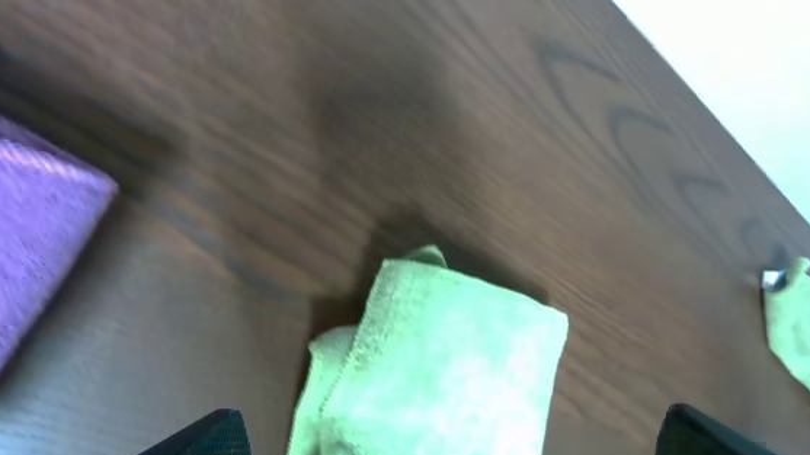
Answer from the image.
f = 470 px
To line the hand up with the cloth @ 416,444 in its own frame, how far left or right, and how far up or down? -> left 0.6 inches; down 5.0 inches
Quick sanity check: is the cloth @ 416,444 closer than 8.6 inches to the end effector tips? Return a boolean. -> true
